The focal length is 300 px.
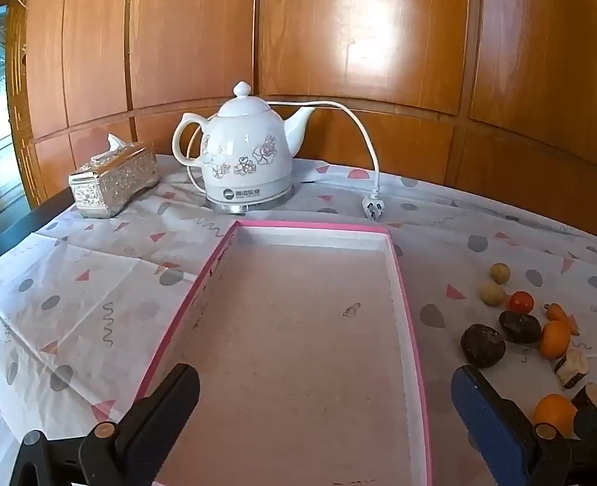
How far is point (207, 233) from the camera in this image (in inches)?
15.58

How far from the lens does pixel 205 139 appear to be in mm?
432

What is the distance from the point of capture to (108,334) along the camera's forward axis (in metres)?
0.248

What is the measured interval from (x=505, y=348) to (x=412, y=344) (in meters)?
0.099

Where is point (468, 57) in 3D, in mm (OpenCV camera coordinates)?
(272, -325, 377)

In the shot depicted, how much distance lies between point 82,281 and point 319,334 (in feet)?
1.047

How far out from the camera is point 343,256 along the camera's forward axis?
34.2cm

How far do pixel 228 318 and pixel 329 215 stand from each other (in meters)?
0.202

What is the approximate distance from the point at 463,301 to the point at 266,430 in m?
0.238

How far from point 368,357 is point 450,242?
0.227 m

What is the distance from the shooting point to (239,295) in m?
0.290

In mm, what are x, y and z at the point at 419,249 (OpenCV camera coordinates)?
(151, 6, 356)

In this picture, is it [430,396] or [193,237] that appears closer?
[430,396]

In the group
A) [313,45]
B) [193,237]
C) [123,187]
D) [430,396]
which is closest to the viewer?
[430,396]

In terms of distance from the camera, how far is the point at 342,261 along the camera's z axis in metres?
0.334

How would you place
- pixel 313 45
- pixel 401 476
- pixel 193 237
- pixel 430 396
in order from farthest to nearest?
pixel 313 45 → pixel 193 237 → pixel 430 396 → pixel 401 476

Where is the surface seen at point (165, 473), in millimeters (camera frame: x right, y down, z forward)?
(-92, 145, 138)

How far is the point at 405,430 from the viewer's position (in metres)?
0.165

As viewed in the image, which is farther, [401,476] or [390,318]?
[390,318]

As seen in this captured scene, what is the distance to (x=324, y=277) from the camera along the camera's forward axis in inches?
12.30

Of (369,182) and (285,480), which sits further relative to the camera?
(369,182)

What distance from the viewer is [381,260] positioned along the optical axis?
0.334 meters

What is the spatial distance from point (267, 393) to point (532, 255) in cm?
39.6
